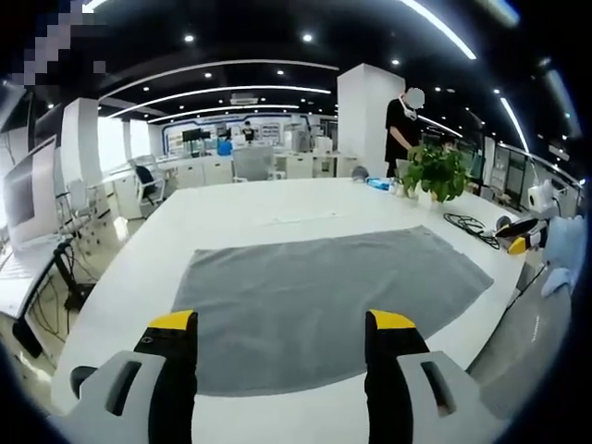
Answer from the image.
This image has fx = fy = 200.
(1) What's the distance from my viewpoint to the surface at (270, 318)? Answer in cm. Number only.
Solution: 27.0
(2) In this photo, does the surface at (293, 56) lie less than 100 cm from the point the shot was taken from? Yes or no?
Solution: No
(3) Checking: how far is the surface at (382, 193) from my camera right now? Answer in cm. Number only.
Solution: 94.1
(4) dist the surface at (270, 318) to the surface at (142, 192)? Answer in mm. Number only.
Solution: 2293
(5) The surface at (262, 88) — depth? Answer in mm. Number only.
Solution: 4475
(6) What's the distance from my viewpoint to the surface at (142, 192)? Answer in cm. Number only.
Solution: 177.0
